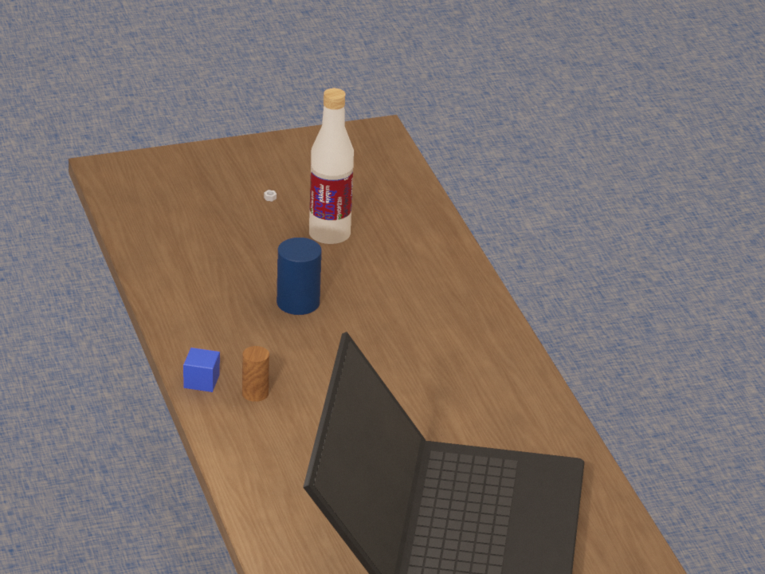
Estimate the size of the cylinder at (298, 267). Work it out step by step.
Physical span ~ 10.5 cm
Endpoints: (298, 314), (299, 238)
Span in the image = sqrt((299 - 298)**2 + (314 - 238)**2) = 76 px
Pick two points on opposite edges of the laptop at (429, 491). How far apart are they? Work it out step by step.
Physical span ~ 35.6 cm
Endpoints: (317, 430), (572, 569)
Span in the image = sqrt((572 - 317)**2 + (569 - 430)**2) = 290 px
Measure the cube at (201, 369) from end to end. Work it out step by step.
Physical span ~ 5.5 cm
Endpoints: (198, 390), (204, 349)
Span in the image = sqrt((204 - 198)**2 + (390 - 349)**2) = 41 px
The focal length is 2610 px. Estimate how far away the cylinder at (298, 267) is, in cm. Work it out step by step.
Distance from the camera = focal length * physical span / span in the image = 2610 * 10.5 / 76 = 360.6 cm
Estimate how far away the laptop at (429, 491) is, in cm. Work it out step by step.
Distance from the camera = focal length * physical span / span in the image = 2610 * 35.6 / 290 = 320.4 cm
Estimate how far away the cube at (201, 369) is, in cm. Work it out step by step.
Distance from the camera = focal length * physical span / span in the image = 2610 * 5.5 / 41 = 350.1 cm
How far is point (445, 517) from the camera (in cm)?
321.9
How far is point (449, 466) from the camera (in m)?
3.302
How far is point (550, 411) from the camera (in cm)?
342.7
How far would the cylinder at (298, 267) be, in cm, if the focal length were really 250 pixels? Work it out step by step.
Distance from the camera = focal length * physical span / span in the image = 250 * 10.5 / 76 = 34.5 cm
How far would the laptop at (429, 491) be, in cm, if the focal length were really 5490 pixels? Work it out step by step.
Distance from the camera = focal length * physical span / span in the image = 5490 * 35.6 / 290 = 673.9 cm
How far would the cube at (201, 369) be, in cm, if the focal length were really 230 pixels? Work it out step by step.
Distance from the camera = focal length * physical span / span in the image = 230 * 5.5 / 41 = 30.9 cm
